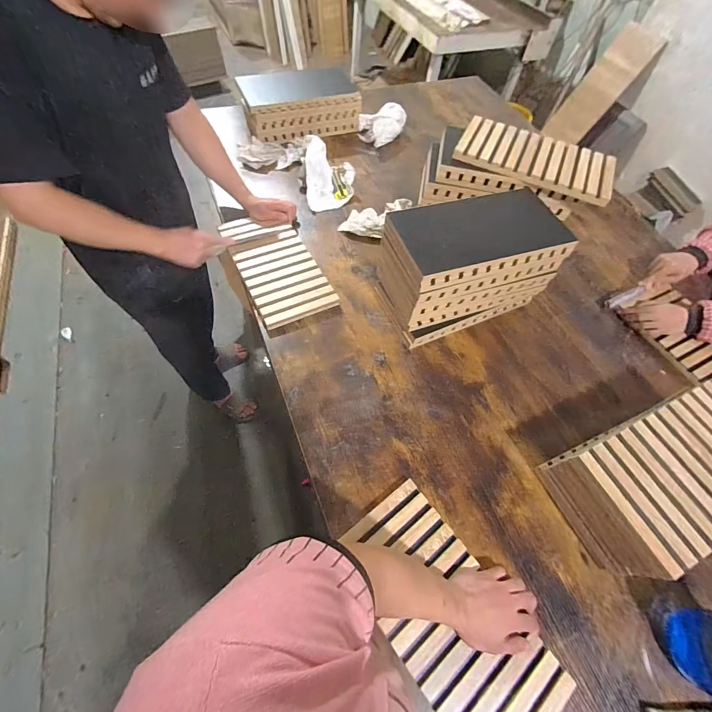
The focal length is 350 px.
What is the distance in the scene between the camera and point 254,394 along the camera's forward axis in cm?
166.2

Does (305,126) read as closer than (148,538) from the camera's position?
Yes

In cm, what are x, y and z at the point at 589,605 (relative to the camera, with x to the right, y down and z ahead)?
(39.0, 41.6, 57.8)

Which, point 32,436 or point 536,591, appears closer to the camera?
point 536,591

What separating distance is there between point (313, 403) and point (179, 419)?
44.86 inches

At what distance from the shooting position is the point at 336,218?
3.349 ft

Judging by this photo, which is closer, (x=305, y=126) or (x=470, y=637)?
(x=470, y=637)

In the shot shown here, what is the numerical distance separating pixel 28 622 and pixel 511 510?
1.557 meters

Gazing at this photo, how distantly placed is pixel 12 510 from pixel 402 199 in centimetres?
168.5

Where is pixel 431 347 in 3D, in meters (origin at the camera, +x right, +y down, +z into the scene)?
(0.178, -0.021, 0.817)

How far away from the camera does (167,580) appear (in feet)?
4.326

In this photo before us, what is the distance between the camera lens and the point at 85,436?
1581 mm

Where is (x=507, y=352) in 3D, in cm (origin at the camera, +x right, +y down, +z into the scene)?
(37.2, -0.8, 85.0)

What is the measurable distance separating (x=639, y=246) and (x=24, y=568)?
222.8cm

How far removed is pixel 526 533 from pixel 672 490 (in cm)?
23.2

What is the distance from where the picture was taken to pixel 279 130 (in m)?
1.151

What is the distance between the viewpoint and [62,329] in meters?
1.775

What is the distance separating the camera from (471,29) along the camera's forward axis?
6.607 feet

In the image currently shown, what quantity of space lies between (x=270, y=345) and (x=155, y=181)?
0.469 m

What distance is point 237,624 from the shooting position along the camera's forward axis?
0.579 feet

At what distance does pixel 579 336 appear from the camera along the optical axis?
885mm

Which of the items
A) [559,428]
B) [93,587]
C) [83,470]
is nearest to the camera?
[559,428]

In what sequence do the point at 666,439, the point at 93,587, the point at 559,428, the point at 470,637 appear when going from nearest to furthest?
the point at 470,637 < the point at 666,439 < the point at 559,428 < the point at 93,587
